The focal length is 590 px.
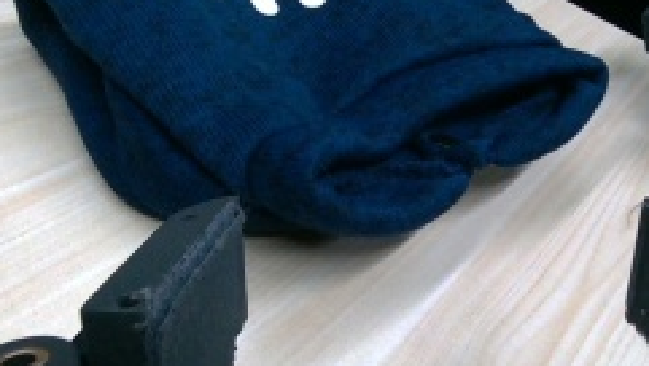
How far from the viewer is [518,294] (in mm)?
197

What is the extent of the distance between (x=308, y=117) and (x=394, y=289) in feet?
0.208

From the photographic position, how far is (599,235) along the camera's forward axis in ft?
0.744

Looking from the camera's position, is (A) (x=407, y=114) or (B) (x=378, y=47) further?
(B) (x=378, y=47)

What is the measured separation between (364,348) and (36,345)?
0.116 meters

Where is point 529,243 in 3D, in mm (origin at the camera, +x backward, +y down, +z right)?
(-216, 23, 78)

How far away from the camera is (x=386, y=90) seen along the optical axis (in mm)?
206

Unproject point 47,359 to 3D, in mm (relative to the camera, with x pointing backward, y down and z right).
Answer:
(-67, 19, -30)

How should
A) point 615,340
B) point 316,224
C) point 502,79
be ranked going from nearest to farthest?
point 316,224
point 615,340
point 502,79

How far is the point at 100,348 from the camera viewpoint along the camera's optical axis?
0.069 meters

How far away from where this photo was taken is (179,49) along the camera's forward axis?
187 millimetres

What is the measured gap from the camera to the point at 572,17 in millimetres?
384

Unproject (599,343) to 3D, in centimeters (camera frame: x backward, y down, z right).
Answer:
(-18.7, 5.4, 9.3)

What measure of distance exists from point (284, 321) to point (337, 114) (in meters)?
0.072

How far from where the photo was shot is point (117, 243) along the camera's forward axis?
0.611 feet

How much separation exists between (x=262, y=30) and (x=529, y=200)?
12.5 centimetres

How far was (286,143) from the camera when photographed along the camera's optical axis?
0.542 ft

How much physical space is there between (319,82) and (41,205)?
99 millimetres

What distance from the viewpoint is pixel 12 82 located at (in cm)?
23.3

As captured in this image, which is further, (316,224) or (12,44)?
(12,44)

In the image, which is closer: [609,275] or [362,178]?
[362,178]

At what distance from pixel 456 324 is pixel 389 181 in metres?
0.051

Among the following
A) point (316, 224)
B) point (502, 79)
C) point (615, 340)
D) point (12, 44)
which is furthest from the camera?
point (12, 44)
